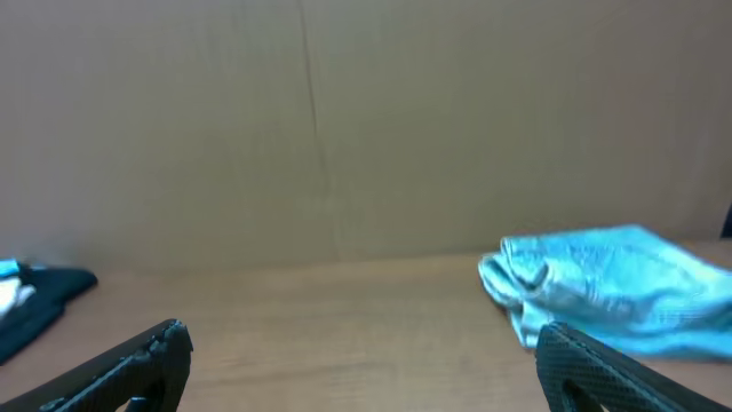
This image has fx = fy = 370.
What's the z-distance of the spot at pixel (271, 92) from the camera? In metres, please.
0.573m.
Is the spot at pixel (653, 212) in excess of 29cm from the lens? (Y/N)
Y.
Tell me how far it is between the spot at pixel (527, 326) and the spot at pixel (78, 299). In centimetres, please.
73.7cm.
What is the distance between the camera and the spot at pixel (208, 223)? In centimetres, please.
67.5cm.
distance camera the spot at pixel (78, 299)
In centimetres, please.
65.8cm.
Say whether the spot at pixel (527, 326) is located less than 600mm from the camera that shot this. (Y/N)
Y.
